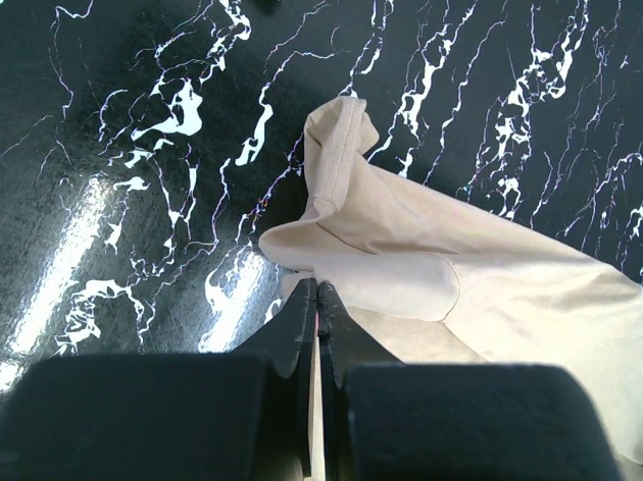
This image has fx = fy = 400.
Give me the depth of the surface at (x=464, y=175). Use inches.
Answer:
Approximately 14.5in.
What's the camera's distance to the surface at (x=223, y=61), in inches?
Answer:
11.5in from the camera.
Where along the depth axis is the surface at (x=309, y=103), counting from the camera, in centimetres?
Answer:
Roughly 31.6cm.
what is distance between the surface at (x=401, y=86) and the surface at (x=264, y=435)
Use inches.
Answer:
Roughly 13.5in in a straight line.
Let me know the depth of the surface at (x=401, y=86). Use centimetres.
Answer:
Somewhere near 34.0cm.
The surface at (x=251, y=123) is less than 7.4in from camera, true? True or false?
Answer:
False
